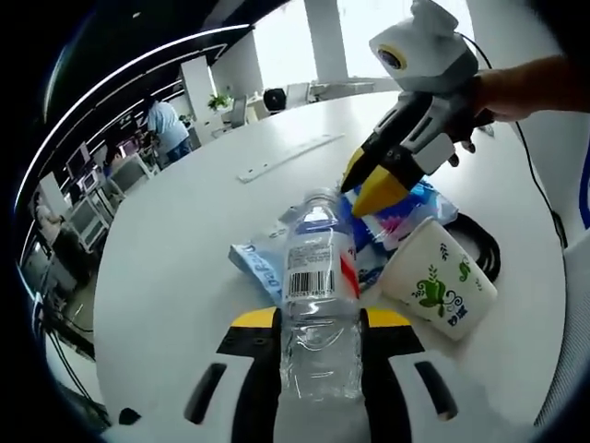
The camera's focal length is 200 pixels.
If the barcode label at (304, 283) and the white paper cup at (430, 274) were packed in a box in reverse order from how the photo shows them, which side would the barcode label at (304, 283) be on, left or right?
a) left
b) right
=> b) right
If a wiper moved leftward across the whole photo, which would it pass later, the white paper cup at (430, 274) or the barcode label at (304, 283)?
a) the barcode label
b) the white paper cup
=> a) the barcode label
